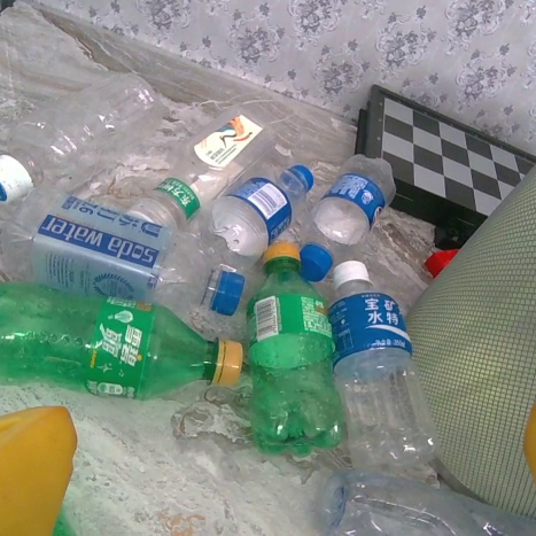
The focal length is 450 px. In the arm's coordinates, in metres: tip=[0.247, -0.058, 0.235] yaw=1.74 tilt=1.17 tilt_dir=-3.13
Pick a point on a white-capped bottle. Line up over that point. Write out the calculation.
White-capped bottle: at (64, 140)
Going straight down, the gripper lands: below the picture
Error right in the picture ≈ -0.129 m
Error up in the picture ≈ 0.257 m
Picture right, in the arm's axes = (cos(yaw), sin(yaw)) = (cos(1.74), sin(1.74)) = (-0.168, 0.986)
Picture up, in the arm's axes = (-sin(yaw), cos(yaw)) = (-0.986, -0.168)
Move = error right * picture right + error up * picture up = -0.129 * (-0.168, 0.986) + 0.257 * (-0.986, -0.168) = (-0.232, -0.170) m
New position = tip + move = (0.247, -0.058) + (-0.232, -0.170) = (0.015, -0.228) m
Length of the move = sqrt((-0.232)^2 + (-0.170)^2) = 0.288 m
Lined up already (within 0.02 m)? 0.288 >= 0.02, so no
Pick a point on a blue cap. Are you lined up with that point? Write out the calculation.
Blue cap: at (317, 261)
Going straight down, the gripper lands: below the picture
Error right in the picture ≈ 0.086 m
Error up in the picture ≈ 0.213 m
Picture right, in the arm's axes = (cos(yaw), sin(yaw)) = (cos(1.74), sin(1.74)) = (-0.168, 0.986)
Picture up, in the arm's axes = (-sin(yaw), cos(yaw)) = (-0.986, -0.168)
Move = error right * picture right + error up * picture up = 0.086 * (-0.168, 0.986) + 0.213 * (-0.986, -0.168) = (-0.224, 0.049) m
New position = tip + move = (0.247, -0.058) + (-0.224, 0.049) = (0.023, -0.009) m
Length of the move = sqrt((-0.224)^2 + 0.049^2) = 0.229 m
Lined up (within 0.02 m)? 0.229 >= 0.02, so no
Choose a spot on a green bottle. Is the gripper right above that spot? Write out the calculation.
Green bottle: at (118, 347)
Going straight down, the gripper lands: below the picture
Error right in the picture ≈ -0.049 m
Error up in the picture ≈ 0.095 m
Picture right, in the arm's axes = (cos(yaw), sin(yaw)) = (cos(1.74), sin(1.74)) = (-0.168, 0.986)
Picture up, in the arm's axes = (-sin(yaw), cos(yaw)) = (-0.986, -0.168)
Move = error right * picture right + error up * picture up = -0.049 * (-0.168, 0.986) + 0.095 * (-0.986, -0.168) = (-0.085, -0.064) m
New position = tip + move = (0.247, -0.058) + (-0.085, -0.064) = (0.162, -0.122) m
Length of the move = sqrt((-0.085)^2 + (-0.064)^2) = 0.106 m
Lined up (within 0.02 m)? 0.106 >= 0.02, so no
